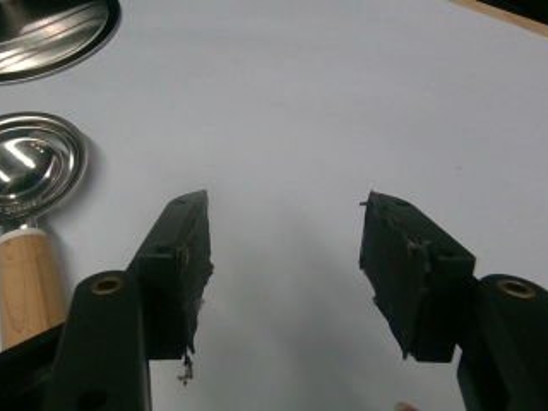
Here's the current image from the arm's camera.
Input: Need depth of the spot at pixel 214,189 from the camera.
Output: ~19.7 cm.
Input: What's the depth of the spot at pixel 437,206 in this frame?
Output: ~20.3 cm.
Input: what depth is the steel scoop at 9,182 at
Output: ~17.5 cm.
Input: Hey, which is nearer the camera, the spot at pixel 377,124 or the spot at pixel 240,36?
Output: The spot at pixel 377,124.
